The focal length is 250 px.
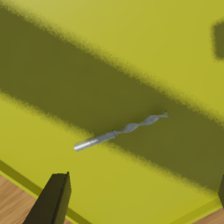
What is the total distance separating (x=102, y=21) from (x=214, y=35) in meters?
0.079

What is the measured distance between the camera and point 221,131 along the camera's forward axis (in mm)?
212

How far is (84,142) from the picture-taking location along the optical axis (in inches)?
8.63

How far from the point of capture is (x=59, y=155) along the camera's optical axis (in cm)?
23.5

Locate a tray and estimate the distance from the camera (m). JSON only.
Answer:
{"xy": [113, 64], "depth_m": 0.188}

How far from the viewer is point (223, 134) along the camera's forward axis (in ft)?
0.700

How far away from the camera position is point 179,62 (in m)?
0.184

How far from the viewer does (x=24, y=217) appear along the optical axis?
0.940 feet

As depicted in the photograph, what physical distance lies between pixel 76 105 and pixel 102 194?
0.102 m

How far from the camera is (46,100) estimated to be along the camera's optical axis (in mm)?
207

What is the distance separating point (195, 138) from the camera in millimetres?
217

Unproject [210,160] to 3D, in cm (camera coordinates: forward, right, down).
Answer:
(22.8, 8.9, 4.4)

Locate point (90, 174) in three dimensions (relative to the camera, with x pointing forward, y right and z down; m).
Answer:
(0.245, -0.020, 0.059)
